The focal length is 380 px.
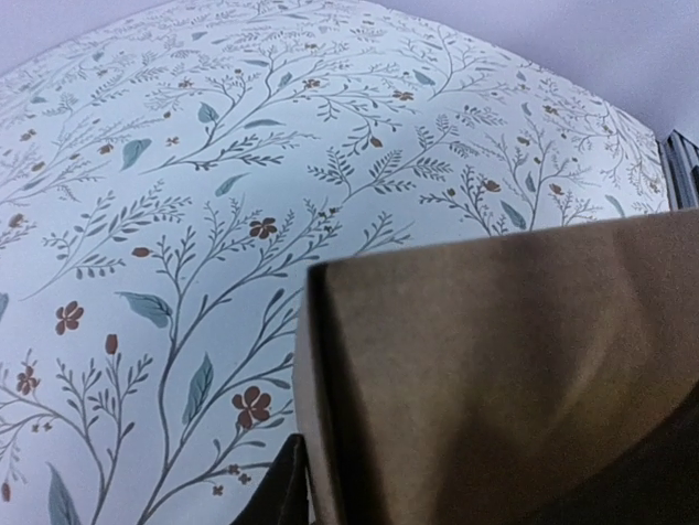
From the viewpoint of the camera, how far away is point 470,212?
0.207 meters

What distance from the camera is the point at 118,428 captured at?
114 millimetres

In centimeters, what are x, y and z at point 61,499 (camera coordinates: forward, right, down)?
(9.2, -10.7, 8.9)

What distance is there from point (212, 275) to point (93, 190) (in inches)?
4.15

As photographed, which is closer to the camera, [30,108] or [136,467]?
[136,467]

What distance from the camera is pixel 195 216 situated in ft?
0.595

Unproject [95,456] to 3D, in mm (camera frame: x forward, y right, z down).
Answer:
(106, -95, 73)

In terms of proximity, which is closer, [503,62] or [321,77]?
[321,77]

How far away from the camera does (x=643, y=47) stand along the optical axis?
1.129 ft

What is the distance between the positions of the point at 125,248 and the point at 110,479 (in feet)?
0.357

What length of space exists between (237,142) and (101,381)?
0.527 feet

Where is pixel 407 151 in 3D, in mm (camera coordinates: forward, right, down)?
(235, 38, -72)

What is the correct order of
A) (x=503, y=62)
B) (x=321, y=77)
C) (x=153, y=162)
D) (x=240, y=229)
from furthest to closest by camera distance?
(x=503, y=62) → (x=321, y=77) → (x=153, y=162) → (x=240, y=229)

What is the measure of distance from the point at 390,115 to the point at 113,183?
19.6 centimetres

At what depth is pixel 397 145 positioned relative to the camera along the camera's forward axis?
23.8cm

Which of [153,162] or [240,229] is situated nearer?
[240,229]

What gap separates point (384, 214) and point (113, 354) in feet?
0.484

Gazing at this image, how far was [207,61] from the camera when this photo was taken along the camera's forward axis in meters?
0.298

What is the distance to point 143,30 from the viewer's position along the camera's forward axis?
35.9 centimetres

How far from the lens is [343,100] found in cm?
26.8

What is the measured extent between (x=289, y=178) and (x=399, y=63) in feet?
0.683

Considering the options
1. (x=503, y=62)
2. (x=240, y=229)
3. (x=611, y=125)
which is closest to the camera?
(x=240, y=229)

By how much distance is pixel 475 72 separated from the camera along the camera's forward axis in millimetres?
346
